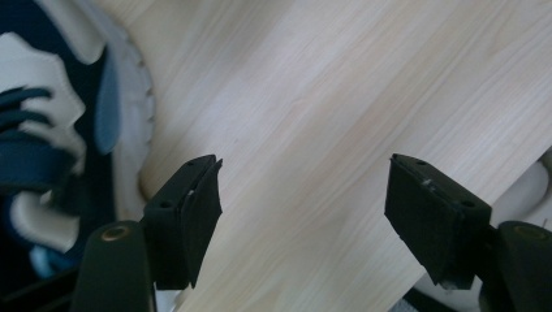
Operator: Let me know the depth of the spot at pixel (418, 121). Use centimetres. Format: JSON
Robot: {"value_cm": 19}
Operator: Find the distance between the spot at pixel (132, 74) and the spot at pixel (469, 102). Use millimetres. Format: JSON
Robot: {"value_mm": 220}
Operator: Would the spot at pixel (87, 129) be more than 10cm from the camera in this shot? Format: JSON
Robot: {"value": true}
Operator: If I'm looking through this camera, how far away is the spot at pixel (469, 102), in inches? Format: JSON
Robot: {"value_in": 7}
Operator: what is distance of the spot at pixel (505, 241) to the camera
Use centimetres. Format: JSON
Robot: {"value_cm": 6}
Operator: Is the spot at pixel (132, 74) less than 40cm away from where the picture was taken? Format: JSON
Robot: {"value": true}
